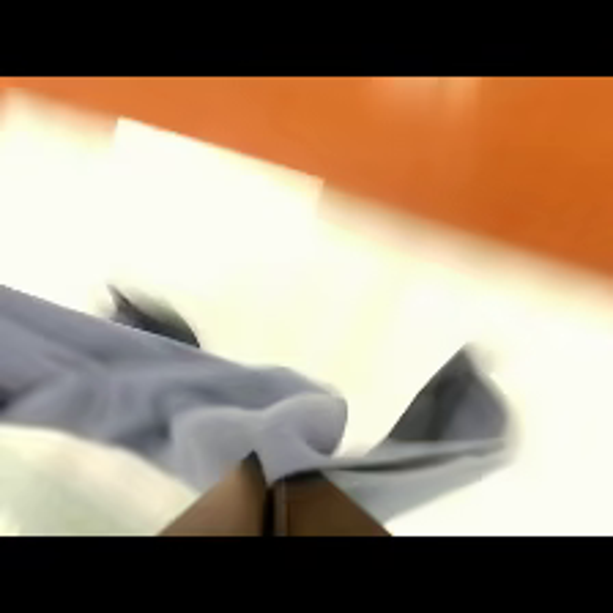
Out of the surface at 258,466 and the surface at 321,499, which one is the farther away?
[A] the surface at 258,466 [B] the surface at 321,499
[A]
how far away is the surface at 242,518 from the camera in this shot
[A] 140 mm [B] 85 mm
[A]
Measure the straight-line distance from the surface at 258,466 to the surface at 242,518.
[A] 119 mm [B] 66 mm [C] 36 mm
[C]
